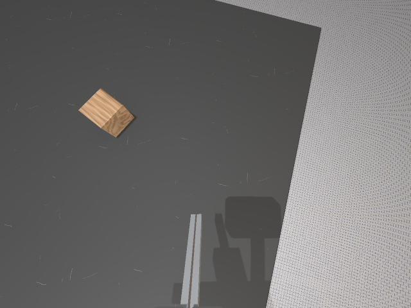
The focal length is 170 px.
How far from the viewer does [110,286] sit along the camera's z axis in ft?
0.735

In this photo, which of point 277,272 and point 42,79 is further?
point 277,272

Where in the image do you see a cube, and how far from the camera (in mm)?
(106,113), 230 mm

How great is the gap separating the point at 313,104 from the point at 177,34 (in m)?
1.169

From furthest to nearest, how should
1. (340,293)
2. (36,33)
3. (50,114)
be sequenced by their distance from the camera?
(340,293), (36,33), (50,114)

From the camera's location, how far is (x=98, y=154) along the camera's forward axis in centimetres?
26.1

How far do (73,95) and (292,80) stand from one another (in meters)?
0.368

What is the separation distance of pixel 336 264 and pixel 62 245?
50.46 inches

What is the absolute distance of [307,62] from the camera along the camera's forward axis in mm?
301

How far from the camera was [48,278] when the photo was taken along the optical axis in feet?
0.737

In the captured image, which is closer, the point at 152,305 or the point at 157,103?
the point at 152,305

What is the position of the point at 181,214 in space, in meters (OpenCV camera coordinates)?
(-0.035, 0.086, 0.244)

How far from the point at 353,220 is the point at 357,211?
0.063m

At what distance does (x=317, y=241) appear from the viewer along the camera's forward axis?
0.983 metres

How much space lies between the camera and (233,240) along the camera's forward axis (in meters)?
0.238

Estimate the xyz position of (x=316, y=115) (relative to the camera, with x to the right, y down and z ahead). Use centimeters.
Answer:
(74.8, -26.2, 115.1)

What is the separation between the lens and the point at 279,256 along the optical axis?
37.94 inches

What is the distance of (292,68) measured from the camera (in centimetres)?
29.8
